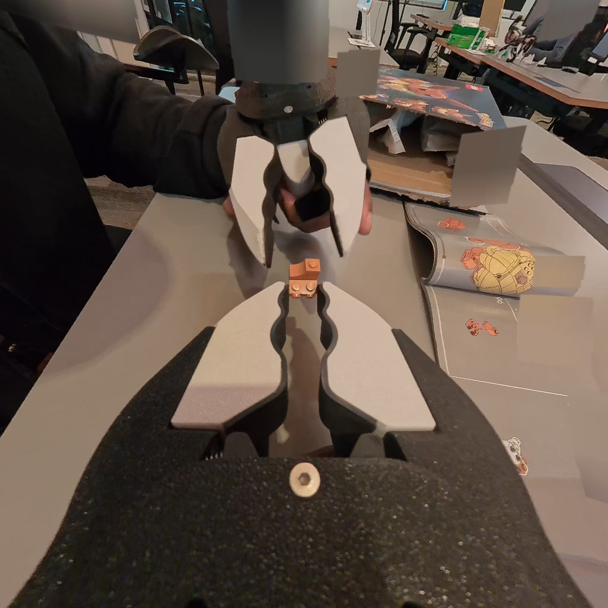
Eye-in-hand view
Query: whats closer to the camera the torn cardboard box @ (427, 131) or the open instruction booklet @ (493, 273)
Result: Going with the open instruction booklet.
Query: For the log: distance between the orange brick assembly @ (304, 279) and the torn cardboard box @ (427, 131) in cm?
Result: About 44.9 cm.
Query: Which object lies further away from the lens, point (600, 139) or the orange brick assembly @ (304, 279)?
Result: That would be point (600, 139).
